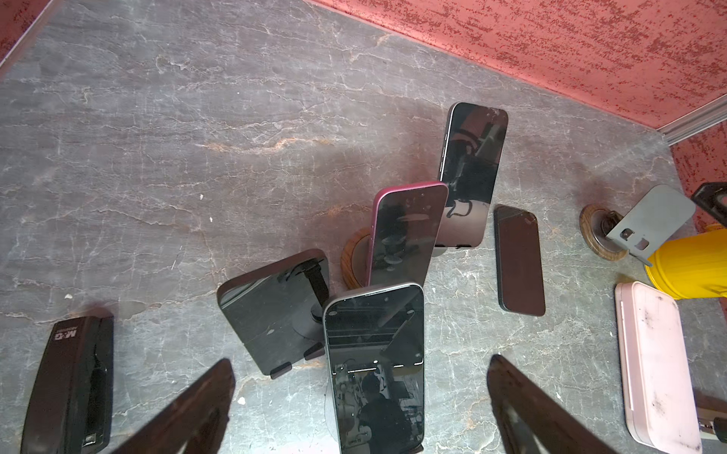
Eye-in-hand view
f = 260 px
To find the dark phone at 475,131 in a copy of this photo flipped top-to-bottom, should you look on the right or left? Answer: right
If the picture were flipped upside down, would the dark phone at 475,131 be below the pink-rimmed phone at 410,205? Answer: yes
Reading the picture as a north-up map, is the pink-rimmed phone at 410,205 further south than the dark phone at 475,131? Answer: yes
